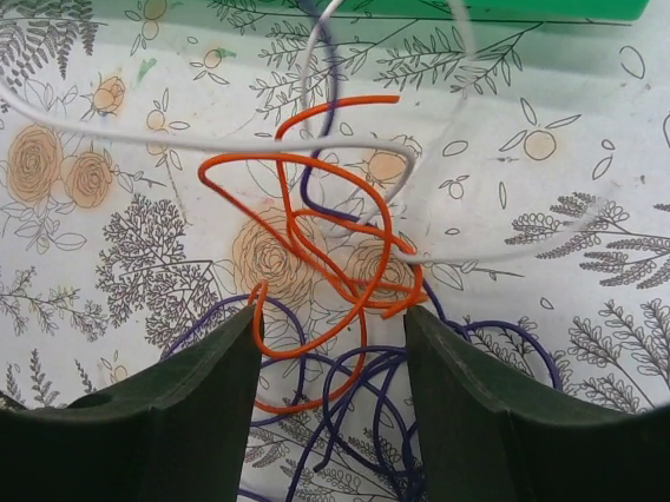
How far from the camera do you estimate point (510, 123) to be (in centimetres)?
14.6

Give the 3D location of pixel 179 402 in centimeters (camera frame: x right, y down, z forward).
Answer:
(-2.4, 2.4, 7.2)

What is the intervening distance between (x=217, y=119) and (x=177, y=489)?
151mm

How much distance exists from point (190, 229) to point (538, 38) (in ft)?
0.471

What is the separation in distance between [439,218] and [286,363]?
7.6cm

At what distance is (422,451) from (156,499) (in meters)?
0.072

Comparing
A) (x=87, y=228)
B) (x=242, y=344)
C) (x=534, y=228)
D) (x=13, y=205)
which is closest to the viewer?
(x=242, y=344)

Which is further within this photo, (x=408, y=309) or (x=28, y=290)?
(x=28, y=290)

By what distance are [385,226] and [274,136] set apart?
59 mm

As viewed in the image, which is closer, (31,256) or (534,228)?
(534,228)

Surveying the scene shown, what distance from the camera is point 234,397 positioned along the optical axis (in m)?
0.104

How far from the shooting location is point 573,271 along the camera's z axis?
0.447 ft

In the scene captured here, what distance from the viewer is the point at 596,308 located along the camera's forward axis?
13.4 centimetres

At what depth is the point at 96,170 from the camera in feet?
0.699

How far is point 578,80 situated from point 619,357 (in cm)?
8.3

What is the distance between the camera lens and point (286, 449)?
0.168 metres

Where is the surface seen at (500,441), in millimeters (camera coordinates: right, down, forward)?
(22, 25, 60)

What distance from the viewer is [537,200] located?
0.464ft

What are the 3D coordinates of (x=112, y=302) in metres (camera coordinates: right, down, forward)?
(-0.098, 0.023, 0.204)

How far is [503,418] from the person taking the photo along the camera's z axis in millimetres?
62

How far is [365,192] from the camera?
16.3cm

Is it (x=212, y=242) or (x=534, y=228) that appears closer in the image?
(x=534, y=228)

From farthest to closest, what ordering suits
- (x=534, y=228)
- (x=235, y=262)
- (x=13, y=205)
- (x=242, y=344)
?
1. (x=13, y=205)
2. (x=235, y=262)
3. (x=534, y=228)
4. (x=242, y=344)
